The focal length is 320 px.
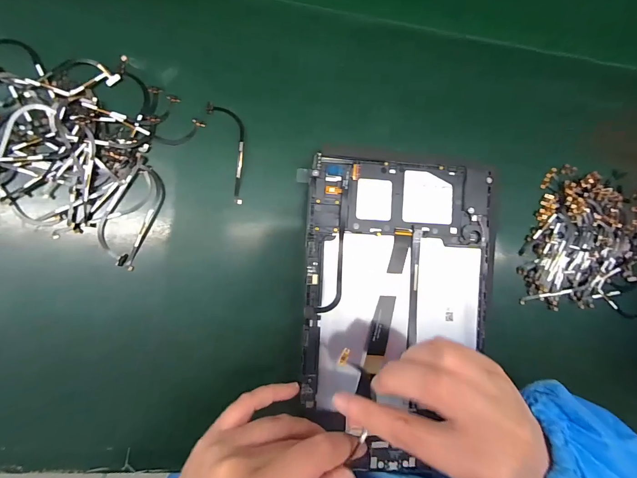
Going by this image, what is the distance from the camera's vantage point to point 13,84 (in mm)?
239

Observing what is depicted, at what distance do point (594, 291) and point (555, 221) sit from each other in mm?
79

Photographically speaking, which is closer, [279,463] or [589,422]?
[279,463]

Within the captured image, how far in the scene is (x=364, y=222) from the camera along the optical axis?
0.256m

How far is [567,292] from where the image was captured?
0.302 m

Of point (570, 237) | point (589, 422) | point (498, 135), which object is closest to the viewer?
point (589, 422)

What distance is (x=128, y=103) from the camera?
0.252 meters

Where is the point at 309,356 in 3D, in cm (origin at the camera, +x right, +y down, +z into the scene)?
(-0.7, 9.0, 24.6)

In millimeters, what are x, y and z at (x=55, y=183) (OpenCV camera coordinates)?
(-200, -42, 243)

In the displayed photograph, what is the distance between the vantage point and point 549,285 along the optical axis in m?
0.299

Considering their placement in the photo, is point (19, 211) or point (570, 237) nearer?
point (19, 211)

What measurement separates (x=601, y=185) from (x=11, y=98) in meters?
0.511

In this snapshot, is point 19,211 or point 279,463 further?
point 19,211

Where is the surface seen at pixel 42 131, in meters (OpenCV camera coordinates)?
(-0.210, -0.082, 0.244)

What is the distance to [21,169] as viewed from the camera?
0.790 feet

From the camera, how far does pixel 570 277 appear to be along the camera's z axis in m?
0.304

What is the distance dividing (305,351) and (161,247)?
143mm

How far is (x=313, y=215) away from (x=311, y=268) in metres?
0.042

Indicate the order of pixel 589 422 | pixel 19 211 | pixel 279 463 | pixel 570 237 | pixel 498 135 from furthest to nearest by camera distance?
1. pixel 498 135
2. pixel 570 237
3. pixel 19 211
4. pixel 589 422
5. pixel 279 463

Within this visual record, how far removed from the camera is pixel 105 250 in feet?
0.817

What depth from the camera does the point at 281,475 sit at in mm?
158

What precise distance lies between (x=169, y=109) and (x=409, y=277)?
238 mm

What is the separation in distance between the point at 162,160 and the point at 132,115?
0.039m
